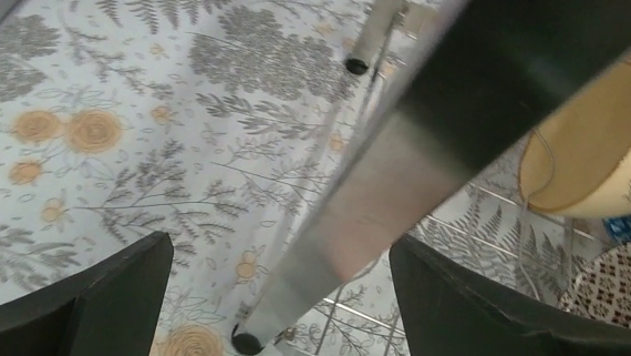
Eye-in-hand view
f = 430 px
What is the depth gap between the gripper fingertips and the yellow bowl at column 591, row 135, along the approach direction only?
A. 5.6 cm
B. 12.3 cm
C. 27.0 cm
B. 12.3 cm
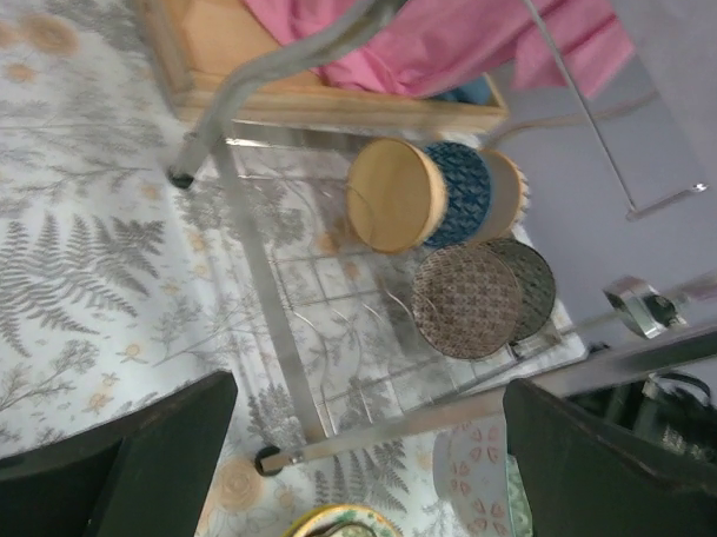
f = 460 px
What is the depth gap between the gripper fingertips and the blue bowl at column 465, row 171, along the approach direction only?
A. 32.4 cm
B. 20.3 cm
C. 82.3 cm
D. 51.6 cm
A. 32.4 cm
